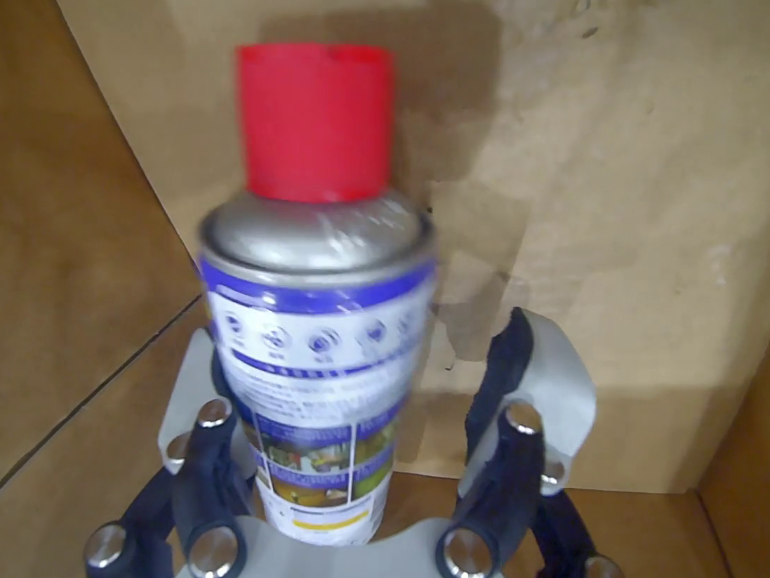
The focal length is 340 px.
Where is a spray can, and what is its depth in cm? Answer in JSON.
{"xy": [319, 265], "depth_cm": 6.6}
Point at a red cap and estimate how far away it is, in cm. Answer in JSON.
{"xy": [315, 108], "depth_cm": 6.3}
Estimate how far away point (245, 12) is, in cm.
8.8
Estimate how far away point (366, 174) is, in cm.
7.2
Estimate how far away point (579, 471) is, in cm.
16.8
